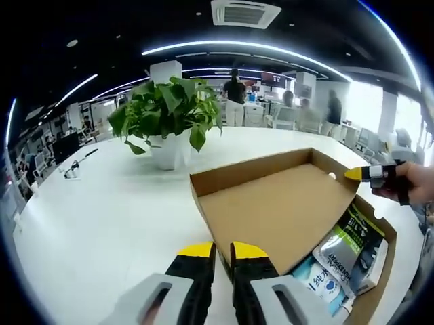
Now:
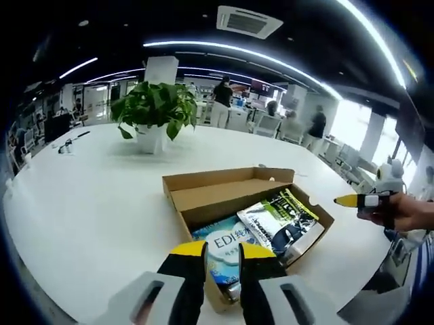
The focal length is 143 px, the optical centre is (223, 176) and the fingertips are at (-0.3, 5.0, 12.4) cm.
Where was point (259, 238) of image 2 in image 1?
[338, 278]
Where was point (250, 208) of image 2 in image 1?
[324, 242]
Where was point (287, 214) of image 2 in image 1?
[359, 238]
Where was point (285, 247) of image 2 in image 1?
[362, 279]
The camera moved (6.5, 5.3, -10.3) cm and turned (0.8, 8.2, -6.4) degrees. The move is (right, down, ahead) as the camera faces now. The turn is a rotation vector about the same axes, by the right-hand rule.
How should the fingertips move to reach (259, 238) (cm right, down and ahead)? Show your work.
Same point in image 1: (338, 278)
Lens distortion: too large to triangulate
Depth ≈ 23.4 cm
Right of the camera ≈ 6.4 cm
Down from the camera ≈ 11.1 cm
From the fingertips = (right, down, depth) − fingertips = (6.4, 11.1, 23.4) − (-0.3, 5.0, 12.4) = (6.7, 6.1, 11.0) cm
Would closing now pinch that exact spot? no
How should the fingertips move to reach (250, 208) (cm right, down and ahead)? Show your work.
Same point in image 1: (324, 242)
Lens distortion: too large to triangulate
Depth ≈ 28.4 cm
Right of the camera ≈ 5.5 cm
Down from the camera ≈ 6.6 cm
From the fingertips = (right, down, depth) − fingertips = (5.5, 6.6, 28.4) − (-0.3, 5.0, 12.4) = (5.8, 1.6, 16.0) cm
Would closing now pinch that exact spot? no
